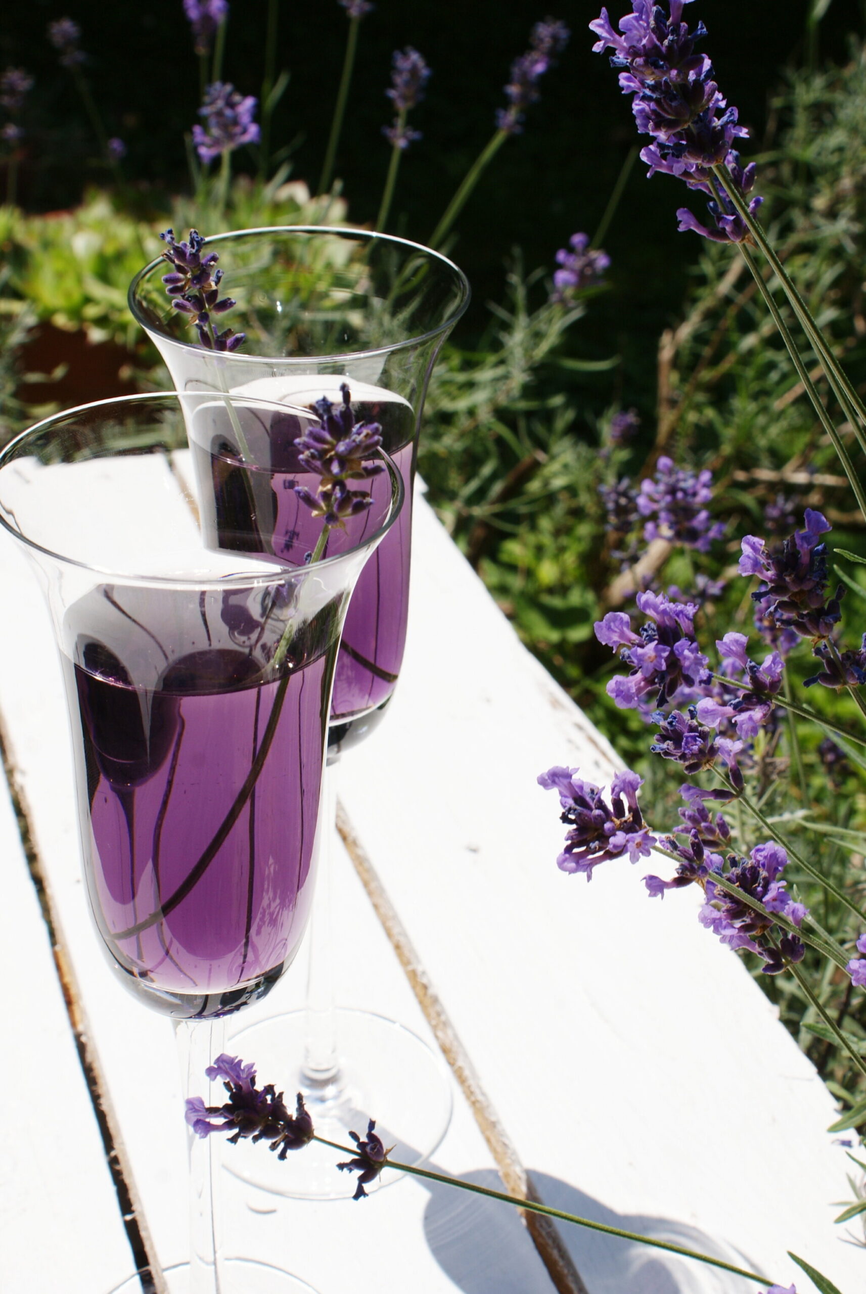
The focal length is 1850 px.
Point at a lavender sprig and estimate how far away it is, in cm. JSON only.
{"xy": [509, 117], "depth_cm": 73.2}
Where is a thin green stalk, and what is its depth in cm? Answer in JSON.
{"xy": [554, 1213], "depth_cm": 30.7}
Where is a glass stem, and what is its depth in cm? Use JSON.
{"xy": [322, 959], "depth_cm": 39.4}
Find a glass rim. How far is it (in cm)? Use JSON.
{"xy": [308, 357], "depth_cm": 35.5}
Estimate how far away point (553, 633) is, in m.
0.764
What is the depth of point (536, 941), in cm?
41.8
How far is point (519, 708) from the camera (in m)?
0.482
